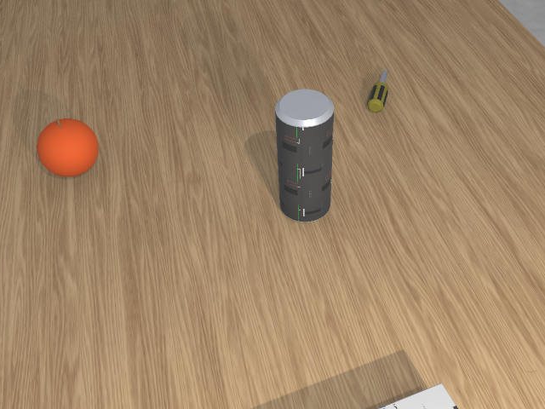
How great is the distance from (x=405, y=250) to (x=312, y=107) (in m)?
0.17

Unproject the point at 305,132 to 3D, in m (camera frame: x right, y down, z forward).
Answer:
(0.029, -0.063, 0.545)

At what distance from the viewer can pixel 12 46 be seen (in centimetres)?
89.8

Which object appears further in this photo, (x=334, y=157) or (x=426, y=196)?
(x=334, y=157)

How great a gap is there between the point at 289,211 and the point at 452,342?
0.659 feet

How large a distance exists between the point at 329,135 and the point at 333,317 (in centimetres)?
16.4

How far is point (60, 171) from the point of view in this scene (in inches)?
26.38

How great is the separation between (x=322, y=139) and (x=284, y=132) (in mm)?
34

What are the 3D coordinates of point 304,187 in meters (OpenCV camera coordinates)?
(0.031, -0.017, 0.594)

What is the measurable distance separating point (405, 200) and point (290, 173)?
0.14 meters

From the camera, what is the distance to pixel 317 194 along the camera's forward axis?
60.5 cm

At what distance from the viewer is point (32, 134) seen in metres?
0.76

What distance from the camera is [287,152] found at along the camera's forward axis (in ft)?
1.87

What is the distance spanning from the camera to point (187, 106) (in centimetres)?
78.0

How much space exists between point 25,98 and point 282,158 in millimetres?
415

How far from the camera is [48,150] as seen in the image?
0.66 m

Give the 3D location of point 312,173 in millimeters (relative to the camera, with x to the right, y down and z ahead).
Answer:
(37, -29, 582)

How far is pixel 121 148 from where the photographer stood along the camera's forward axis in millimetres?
729

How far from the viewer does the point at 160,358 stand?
536mm
